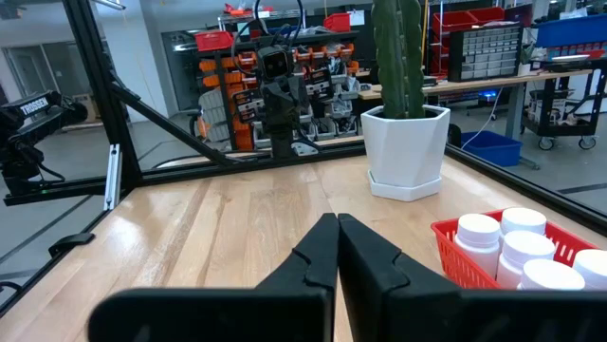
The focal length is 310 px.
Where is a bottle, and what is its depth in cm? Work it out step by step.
Pixel: (527, 246)
Opposite edges: (497, 271), (542, 236)
Size in the image = sqrt((542 - 497)^2 + (271 - 236)^2) = 57 px
Actual size ≈ 4.9 cm
Distance = focal length * actual size / size in the image = 310 * 4.9 / 57 = 26.6 cm
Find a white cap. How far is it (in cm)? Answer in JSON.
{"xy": [548, 275], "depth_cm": 22.6}
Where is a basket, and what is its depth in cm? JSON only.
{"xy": [465, 272], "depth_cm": 28.6}
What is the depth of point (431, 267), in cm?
35.6
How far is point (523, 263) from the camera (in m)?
0.247
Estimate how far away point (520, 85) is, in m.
2.739
